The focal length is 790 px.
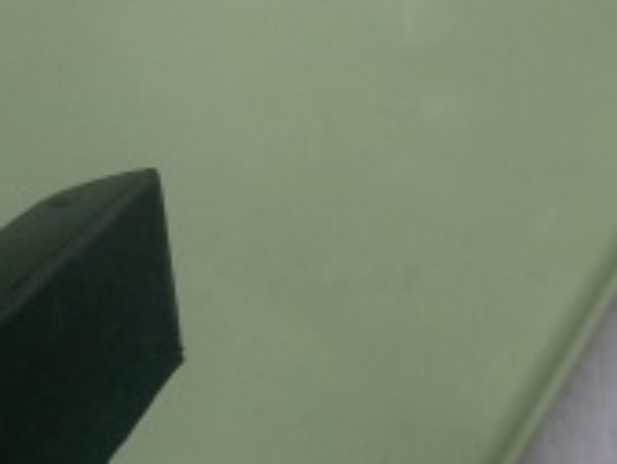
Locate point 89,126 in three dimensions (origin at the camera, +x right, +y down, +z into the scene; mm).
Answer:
(-59, -30, 239)

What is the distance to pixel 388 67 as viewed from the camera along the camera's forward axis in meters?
0.224

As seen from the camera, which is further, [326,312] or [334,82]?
[334,82]

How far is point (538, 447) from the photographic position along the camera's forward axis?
0.176 m

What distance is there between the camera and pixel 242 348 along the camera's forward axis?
20.0cm

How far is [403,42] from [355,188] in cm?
4.9

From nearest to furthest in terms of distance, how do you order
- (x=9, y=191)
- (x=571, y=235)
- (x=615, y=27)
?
(x=571, y=235) → (x=615, y=27) → (x=9, y=191)

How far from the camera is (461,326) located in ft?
0.618

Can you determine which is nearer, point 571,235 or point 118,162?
point 571,235

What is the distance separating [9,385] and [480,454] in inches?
5.00

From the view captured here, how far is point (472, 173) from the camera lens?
20.4 centimetres

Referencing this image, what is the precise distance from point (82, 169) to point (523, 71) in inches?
4.88

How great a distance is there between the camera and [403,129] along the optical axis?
0.214m

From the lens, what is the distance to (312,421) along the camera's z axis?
0.188 meters

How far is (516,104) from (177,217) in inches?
3.73

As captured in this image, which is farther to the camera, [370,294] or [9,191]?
[9,191]

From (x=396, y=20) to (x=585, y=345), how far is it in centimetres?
11.0

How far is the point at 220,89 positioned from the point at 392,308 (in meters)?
0.084

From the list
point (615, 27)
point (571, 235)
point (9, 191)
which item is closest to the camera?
point (571, 235)

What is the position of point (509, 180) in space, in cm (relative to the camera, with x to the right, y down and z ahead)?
(5.2, -1.3, 20.1)

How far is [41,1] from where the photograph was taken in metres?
0.265

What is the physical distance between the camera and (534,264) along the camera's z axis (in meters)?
0.190

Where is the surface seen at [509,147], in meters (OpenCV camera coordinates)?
(0.053, -0.022, 0.204)
